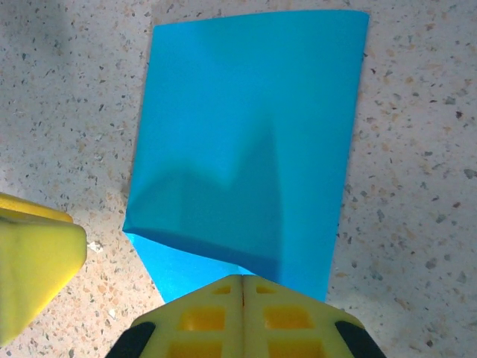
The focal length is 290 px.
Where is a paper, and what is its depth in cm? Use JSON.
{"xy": [246, 133], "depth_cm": 12.7}
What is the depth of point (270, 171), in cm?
12.3
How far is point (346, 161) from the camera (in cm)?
11.4
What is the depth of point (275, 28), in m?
0.125
